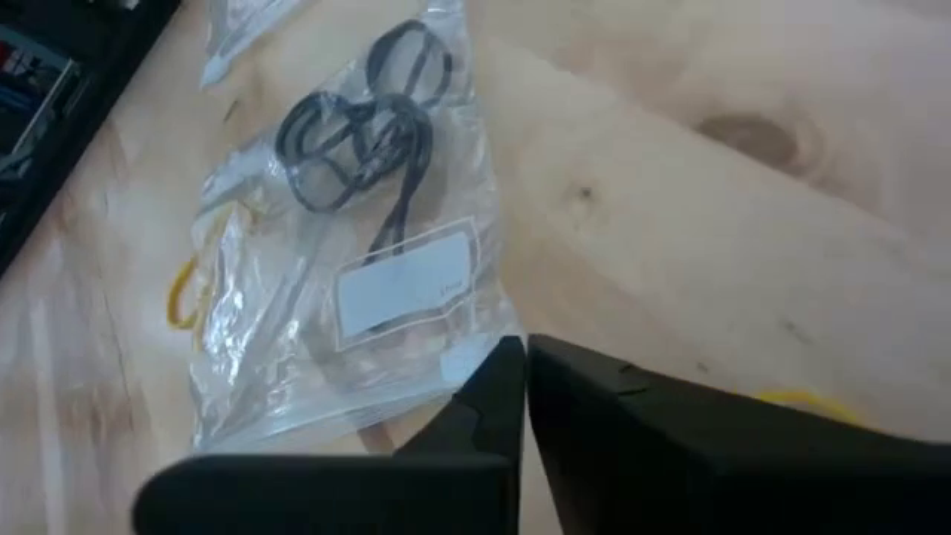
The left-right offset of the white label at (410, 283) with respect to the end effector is 0.033 meters to the left.
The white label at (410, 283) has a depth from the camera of 0.160 meters.
